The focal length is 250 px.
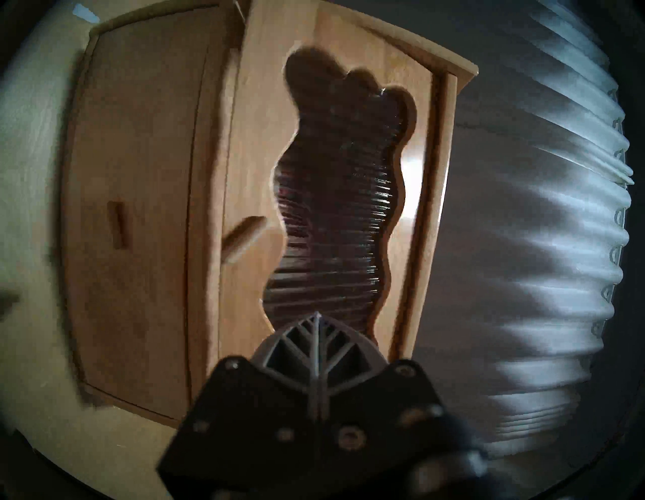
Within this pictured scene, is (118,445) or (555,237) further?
(555,237)

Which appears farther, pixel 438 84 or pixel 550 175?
pixel 550 175

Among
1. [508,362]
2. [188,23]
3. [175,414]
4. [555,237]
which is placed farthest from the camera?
[508,362]

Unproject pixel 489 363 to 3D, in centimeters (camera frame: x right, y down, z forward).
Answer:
(89.1, 60.3, 114.9)

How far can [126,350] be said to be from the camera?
0.652ft

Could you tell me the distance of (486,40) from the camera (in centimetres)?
88.6

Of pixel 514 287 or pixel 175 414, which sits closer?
pixel 175 414

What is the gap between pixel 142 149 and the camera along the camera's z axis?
165 mm

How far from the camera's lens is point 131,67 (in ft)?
0.506

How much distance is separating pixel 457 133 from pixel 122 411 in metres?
1.352

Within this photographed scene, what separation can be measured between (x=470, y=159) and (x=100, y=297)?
49.93 inches

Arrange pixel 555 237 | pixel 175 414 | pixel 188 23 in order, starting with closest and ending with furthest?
pixel 188 23
pixel 175 414
pixel 555 237

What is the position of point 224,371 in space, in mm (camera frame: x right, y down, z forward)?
(-31, 40, 76)

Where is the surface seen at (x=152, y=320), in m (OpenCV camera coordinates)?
(-0.139, 0.061, 0.190)

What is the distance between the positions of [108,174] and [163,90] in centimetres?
7.8

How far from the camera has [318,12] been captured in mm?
163

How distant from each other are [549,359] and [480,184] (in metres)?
1.099

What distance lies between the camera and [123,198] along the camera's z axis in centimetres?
17.2

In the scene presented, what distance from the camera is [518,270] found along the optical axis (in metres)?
1.083

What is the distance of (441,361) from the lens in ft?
3.727

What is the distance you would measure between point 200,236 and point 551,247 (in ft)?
5.015

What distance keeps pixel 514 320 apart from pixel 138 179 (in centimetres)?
154.0

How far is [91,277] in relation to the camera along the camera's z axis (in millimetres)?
187
